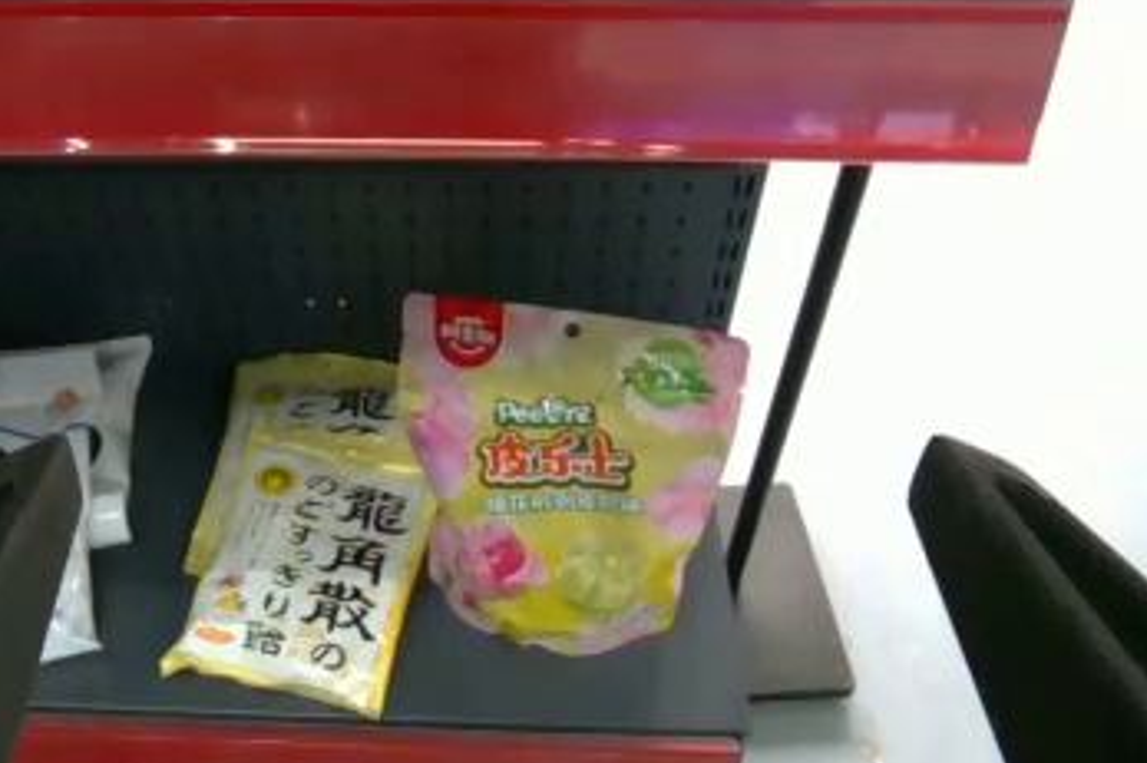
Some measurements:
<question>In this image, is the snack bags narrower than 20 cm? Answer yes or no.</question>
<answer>yes</answer>
